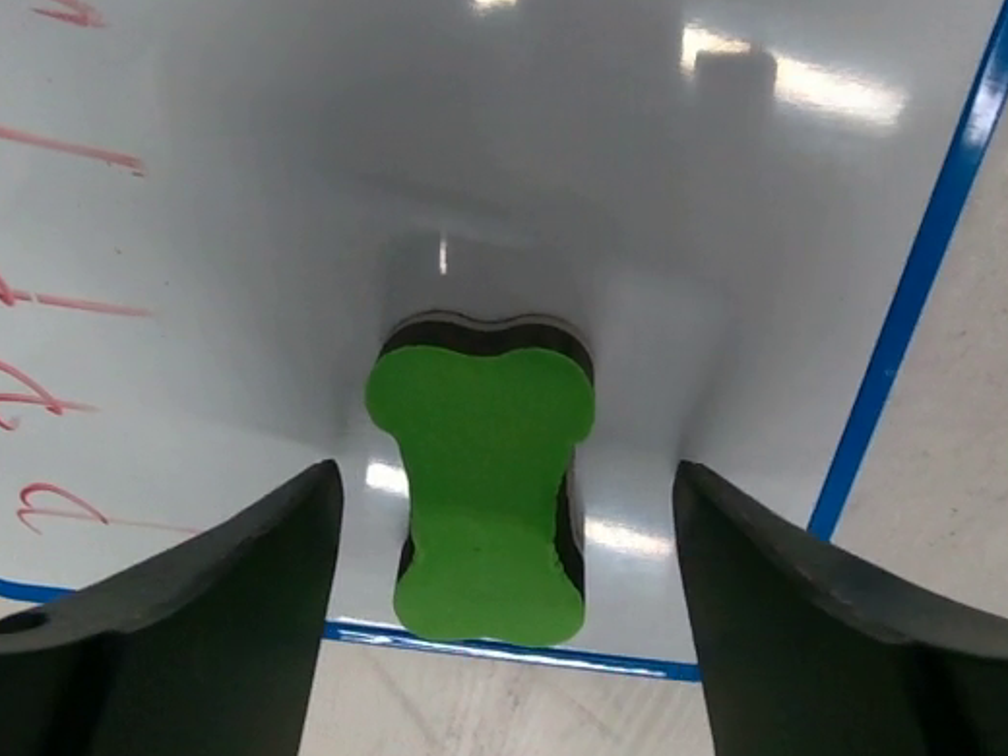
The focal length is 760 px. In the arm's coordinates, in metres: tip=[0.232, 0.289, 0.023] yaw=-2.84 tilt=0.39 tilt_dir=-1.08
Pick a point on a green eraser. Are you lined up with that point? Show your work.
Green eraser: pixel (485, 406)
Where the gripper would land: (505, 485)
Gap right in the picture ≈ -0.003 m
Gap up in the picture ≈ 0.022 m
Picture right, in the arm's axes = (cos(yaw), sin(yaw)) = (cos(-2.84), sin(-2.84)) = (-0.955, -0.297)
Picture up, in the arm's axes = (-sin(yaw), cos(yaw)) = (0.297, -0.955)
Move = gap right · picture right + gap up · picture up = -0.003 · (-0.955, -0.297) + 0.022 · (0.297, -0.955) = (0.009, -0.020) m
Goal = tip + move = (0.232, 0.289) + (0.009, -0.020) = (0.241, 0.269) m
Distance to move = √(0.009² + (-0.020)²) = 0.022 m
Lined up (within 0.02 m)? 0.022 ≥ 0.02, so no
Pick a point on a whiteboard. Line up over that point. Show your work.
Whiteboard: pixel (196, 152)
Where the gripper would land: (505, 485)
Gap right in the picture ≈ -0.055 m
Gap up in the picture ≈ 0.061 m
Picture right, in the arm's axes = (cos(yaw), sin(yaw)) = (cos(-2.84), sin(-2.84)) = (-0.955, -0.297)
Picture up, in the arm's axes = (-sin(yaw), cos(yaw)) = (0.297, -0.955)
Move = gap right · picture right + gap up · picture up = -0.055 · (-0.955, -0.297) + 0.061 · (0.297, -0.955) = (0.071, -0.042) m
Goal = tip + move = (0.232, 0.289) + (0.071, -0.042) = (0.303, 0.247) m
Distance to move = √(0.071² + (-0.042)²) = 0.082 m
Lined up before moving (within 0.02 m)? 0.082 ≥ 0.02, so no
